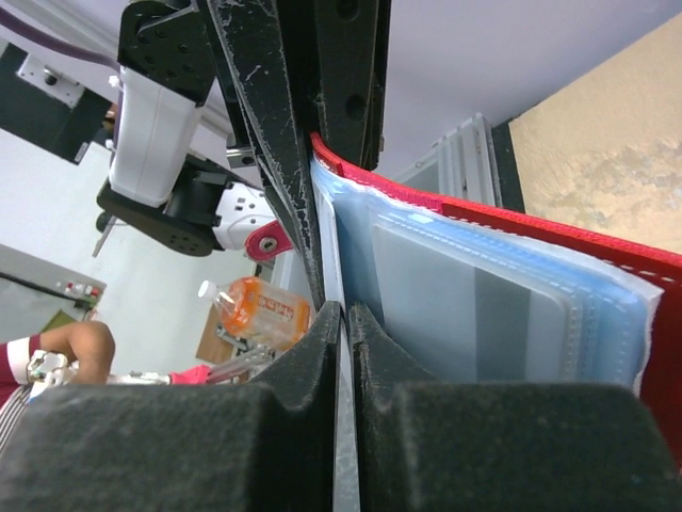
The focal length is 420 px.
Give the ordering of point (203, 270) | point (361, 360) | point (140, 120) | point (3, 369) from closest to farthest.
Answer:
1. point (361, 360)
2. point (140, 120)
3. point (3, 369)
4. point (203, 270)

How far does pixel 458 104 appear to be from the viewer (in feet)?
2.13

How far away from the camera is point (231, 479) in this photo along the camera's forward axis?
0.03 meters

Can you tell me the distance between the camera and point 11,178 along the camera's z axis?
7.642ft

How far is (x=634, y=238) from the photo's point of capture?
40.4 centimetres

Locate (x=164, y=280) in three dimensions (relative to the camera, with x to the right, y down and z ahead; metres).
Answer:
(-1.195, 0.119, 2.714)

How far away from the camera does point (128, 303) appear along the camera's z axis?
100.21 inches

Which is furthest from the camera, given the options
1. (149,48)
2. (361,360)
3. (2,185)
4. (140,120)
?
(2,185)

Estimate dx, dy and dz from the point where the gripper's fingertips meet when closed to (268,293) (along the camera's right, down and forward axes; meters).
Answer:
(-0.139, 0.041, 0.585)

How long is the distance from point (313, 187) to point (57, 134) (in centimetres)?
112.7

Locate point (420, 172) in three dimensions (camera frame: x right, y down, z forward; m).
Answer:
(0.126, -0.155, 0.728)

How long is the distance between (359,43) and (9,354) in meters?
1.21

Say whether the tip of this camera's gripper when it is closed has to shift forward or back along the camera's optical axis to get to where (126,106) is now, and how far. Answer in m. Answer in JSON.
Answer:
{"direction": "forward", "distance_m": 0.154}

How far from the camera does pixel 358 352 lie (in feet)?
0.31

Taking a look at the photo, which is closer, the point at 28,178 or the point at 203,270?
the point at 28,178

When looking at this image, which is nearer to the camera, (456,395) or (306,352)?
(456,395)

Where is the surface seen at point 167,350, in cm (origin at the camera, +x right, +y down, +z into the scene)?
(-113.0, 55.5, 260.8)

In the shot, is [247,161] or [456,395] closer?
[456,395]

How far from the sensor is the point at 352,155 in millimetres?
164

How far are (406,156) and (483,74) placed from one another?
0.20 metres

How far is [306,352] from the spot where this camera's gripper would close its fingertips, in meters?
0.06

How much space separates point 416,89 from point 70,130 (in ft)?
2.86

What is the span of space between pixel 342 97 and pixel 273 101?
0.03 m

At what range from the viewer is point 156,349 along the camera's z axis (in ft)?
8.43

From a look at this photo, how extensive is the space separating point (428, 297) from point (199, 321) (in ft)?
9.44

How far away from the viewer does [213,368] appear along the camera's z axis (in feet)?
3.26

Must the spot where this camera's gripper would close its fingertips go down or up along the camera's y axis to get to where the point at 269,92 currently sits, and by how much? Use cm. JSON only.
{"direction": "up", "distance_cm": 7.7}
